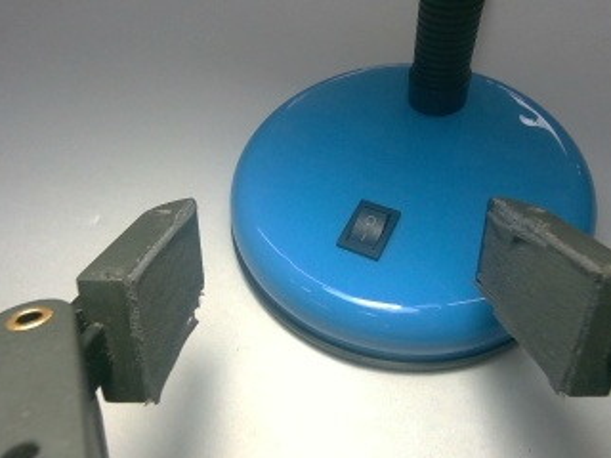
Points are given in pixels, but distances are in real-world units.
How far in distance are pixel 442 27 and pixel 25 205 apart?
0.666 feet

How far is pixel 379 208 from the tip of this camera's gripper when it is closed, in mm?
39

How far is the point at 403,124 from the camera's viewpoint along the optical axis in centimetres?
16.9

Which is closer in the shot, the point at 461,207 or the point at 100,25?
the point at 461,207

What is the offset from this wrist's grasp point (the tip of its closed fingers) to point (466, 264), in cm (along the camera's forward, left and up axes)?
(2.1, -4.2, -0.5)

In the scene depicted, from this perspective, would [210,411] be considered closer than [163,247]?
No

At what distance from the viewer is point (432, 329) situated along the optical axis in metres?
0.127

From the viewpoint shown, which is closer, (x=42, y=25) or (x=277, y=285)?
(x=277, y=285)

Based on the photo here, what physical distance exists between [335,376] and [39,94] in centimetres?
25.0

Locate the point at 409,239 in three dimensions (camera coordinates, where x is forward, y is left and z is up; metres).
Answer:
(0.139, -0.035, -0.004)

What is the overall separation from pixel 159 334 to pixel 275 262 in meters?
0.068

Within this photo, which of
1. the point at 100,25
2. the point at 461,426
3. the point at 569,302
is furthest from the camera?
the point at 100,25

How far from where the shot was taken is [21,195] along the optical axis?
0.207 metres

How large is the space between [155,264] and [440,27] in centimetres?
12.8

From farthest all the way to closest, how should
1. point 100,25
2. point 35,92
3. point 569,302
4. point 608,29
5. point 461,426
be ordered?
point 100,25 > point 35,92 > point 608,29 > point 461,426 > point 569,302

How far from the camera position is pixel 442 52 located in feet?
0.499

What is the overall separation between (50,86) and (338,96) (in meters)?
0.194

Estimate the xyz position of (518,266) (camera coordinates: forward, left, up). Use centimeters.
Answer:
(8.8, -4.6, -0.8)

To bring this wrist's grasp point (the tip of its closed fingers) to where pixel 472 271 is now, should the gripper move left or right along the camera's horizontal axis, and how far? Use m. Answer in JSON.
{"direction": "right", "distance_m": 0.043}

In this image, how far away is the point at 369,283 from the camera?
0.133 meters

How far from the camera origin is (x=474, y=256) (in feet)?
0.439

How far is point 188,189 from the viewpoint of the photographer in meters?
0.197

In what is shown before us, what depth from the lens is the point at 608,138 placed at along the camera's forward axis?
0.186m

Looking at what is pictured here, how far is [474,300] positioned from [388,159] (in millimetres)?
62

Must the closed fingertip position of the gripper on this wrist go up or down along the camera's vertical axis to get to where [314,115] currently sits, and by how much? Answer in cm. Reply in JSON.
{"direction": "up", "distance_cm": 5.5}

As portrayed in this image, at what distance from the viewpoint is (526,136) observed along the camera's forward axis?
6.26 inches

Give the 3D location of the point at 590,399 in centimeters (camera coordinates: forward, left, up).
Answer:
(12.8, -8.9, -5.3)
